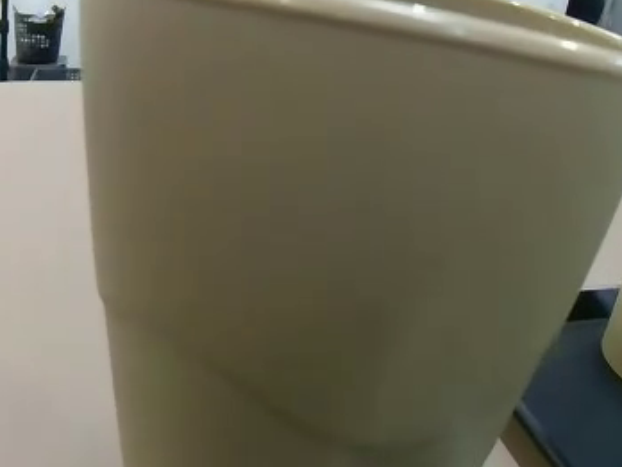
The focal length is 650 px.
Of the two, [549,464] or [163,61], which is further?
[549,464]

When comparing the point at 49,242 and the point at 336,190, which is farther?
the point at 49,242

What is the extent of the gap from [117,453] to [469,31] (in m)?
0.189

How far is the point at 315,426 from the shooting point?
7.3 centimetres

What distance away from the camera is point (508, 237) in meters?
0.063

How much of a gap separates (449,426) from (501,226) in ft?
0.099

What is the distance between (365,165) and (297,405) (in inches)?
1.18

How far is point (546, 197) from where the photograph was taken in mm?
62

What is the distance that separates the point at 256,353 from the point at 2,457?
0.534ft

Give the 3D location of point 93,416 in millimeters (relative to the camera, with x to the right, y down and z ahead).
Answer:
(-77, 64, 213)

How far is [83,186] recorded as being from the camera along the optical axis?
0.385m

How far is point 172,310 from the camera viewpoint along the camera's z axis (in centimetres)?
7.1

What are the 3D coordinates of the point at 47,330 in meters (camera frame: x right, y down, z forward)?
(-0.110, 0.039, 0.252)

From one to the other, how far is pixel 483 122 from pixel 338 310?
2.3cm

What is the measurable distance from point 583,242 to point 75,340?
22.4 centimetres

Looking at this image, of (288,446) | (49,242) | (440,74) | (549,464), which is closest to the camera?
(440,74)

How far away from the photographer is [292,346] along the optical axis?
0.068 metres

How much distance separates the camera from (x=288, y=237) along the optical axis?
0.061 meters

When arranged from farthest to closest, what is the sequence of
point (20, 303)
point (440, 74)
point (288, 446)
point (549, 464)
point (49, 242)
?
1. point (49, 242)
2. point (20, 303)
3. point (549, 464)
4. point (288, 446)
5. point (440, 74)

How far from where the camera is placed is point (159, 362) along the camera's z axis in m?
0.077

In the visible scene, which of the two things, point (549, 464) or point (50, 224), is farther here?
point (50, 224)

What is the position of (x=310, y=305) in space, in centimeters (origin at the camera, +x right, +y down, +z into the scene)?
(0.0, 0.7, 6.5)

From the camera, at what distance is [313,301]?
0.064 meters
